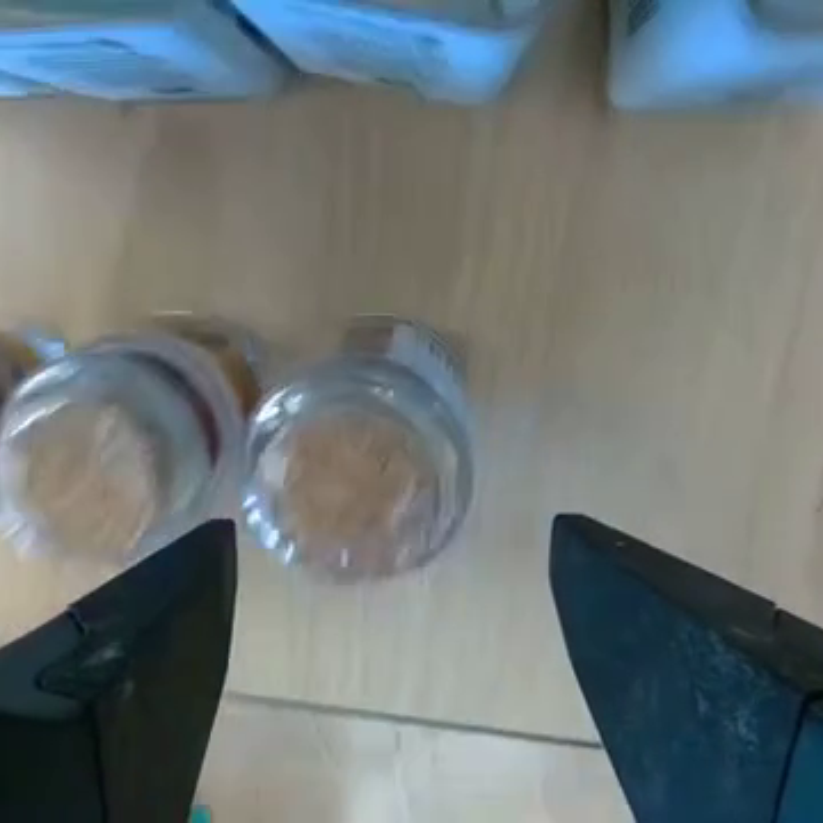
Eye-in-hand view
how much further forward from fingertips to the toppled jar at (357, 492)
0.006 m
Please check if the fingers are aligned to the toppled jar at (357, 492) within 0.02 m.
Yes
